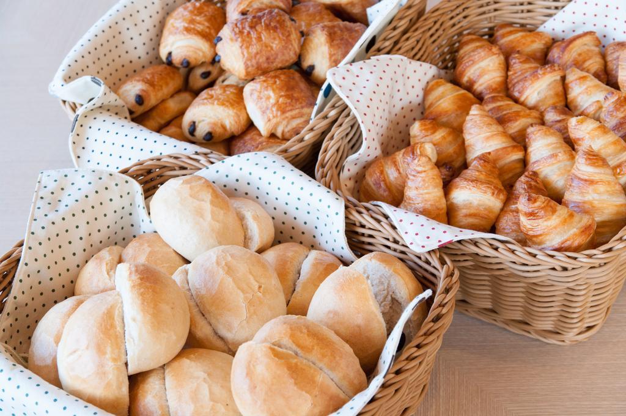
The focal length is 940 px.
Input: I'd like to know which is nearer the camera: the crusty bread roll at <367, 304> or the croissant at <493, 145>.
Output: The crusty bread roll is in front.
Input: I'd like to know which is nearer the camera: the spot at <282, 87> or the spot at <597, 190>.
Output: The spot at <597, 190> is in front.
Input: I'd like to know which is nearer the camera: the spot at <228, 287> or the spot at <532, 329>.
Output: The spot at <228, 287> is in front.
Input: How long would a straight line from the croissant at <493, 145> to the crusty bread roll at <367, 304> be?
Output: Best guess: 24.5 centimeters.
